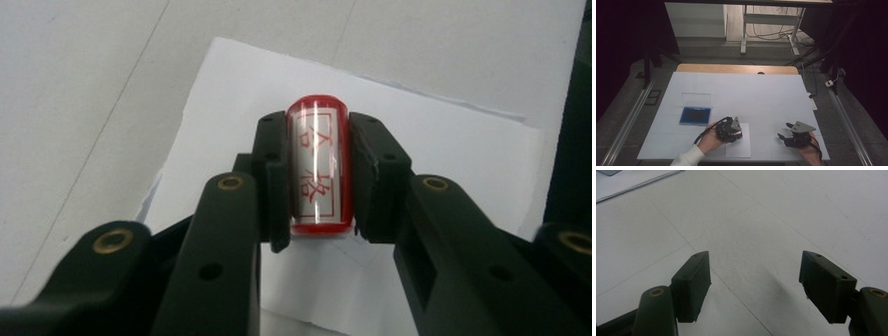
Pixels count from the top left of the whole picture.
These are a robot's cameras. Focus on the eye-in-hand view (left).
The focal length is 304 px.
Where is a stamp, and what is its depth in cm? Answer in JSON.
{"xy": [319, 169], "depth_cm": 10.3}
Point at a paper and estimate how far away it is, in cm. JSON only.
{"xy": [432, 140], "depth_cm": 13.6}
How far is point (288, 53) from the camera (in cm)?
14.9
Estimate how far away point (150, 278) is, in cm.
6.3
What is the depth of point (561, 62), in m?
0.144
